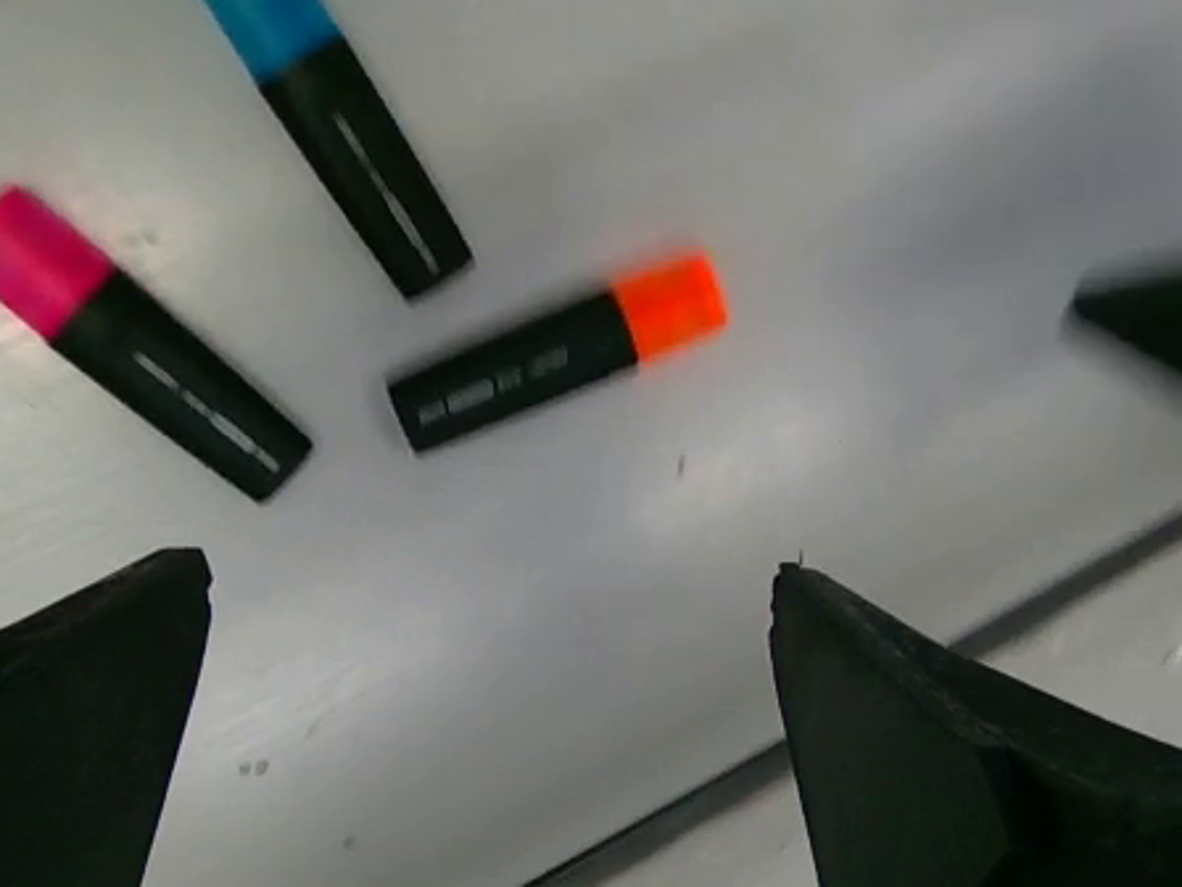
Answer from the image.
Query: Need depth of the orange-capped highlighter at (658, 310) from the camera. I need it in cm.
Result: 31.1 cm, roughly.
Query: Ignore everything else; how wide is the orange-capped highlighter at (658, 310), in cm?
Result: Maybe 2.4 cm.
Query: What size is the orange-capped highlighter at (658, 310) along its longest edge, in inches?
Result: Around 4.1 in, longest side.
